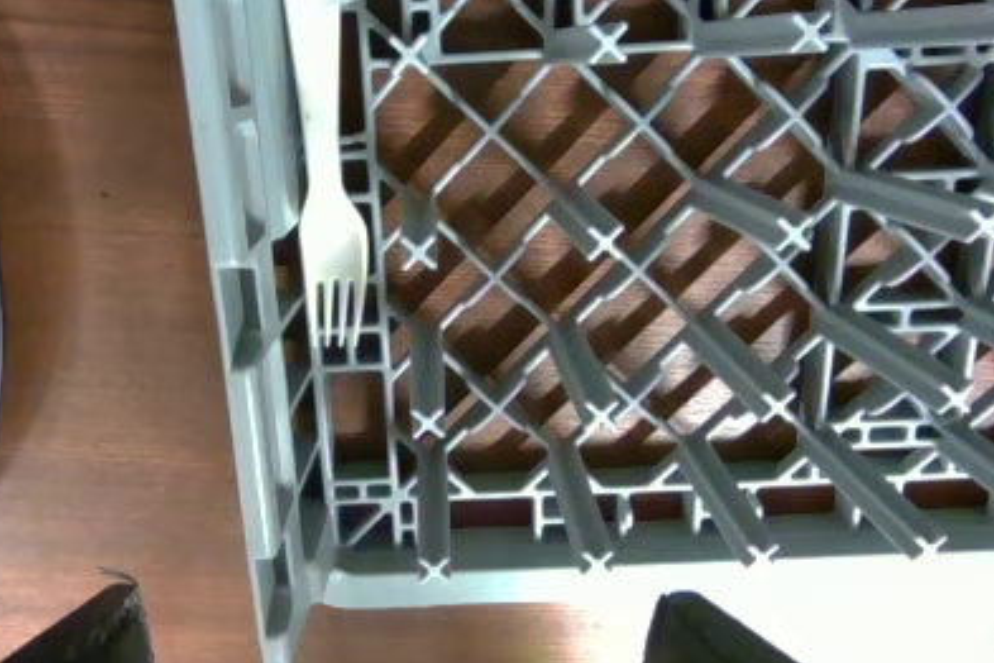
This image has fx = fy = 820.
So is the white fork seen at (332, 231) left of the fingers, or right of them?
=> Left
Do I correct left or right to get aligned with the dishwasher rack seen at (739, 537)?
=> Right
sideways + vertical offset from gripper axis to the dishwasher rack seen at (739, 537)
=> 111 mm right / 102 mm down
